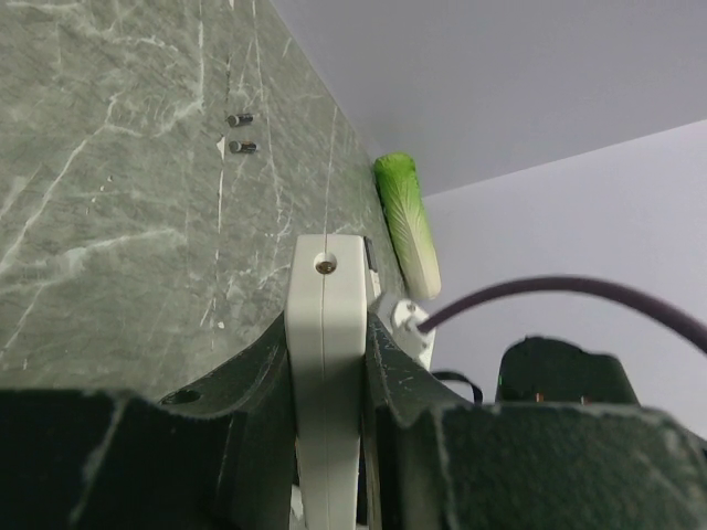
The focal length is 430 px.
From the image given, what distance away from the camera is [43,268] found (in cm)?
21.3

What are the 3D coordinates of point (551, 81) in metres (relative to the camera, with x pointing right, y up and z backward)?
(0.347, 0.325, -0.746)

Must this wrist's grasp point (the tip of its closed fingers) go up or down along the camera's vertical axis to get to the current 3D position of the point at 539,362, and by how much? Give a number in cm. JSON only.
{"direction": "down", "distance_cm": 3.5}

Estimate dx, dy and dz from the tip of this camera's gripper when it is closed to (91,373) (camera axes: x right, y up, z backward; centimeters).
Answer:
(-13.0, -3.8, -7.4)

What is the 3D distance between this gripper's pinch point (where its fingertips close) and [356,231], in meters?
0.539

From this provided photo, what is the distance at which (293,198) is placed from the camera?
0.499 metres

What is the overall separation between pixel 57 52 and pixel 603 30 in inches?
29.12

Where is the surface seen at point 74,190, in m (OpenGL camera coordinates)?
(-0.155, 0.043, -0.239)

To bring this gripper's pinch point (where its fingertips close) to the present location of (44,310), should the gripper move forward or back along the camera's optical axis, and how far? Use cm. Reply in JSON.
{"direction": "forward", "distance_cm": 6.0}

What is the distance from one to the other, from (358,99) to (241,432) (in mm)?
770

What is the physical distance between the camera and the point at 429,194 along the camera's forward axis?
102.4 cm

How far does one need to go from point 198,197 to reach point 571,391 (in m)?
0.287

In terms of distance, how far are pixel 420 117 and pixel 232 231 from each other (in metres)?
0.553

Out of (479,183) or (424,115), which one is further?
(479,183)

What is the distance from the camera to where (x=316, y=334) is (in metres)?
0.106

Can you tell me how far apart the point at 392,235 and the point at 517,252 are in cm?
26.6

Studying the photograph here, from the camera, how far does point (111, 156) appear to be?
26.8 cm

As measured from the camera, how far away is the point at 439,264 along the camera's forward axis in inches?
37.59

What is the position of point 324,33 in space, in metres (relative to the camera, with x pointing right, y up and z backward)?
(-0.042, 0.349, -0.639)

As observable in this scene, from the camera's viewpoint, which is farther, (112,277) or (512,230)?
(512,230)

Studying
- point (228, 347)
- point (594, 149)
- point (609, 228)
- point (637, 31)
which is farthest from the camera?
point (594, 149)

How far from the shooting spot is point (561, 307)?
2.699ft

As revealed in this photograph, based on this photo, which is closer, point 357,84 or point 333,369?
point 333,369

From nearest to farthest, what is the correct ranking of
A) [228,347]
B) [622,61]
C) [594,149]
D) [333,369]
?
[333,369] < [228,347] < [622,61] < [594,149]

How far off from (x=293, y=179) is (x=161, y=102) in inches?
7.94

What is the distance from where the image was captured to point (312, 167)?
57.1 cm

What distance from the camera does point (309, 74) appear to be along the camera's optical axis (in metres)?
0.644
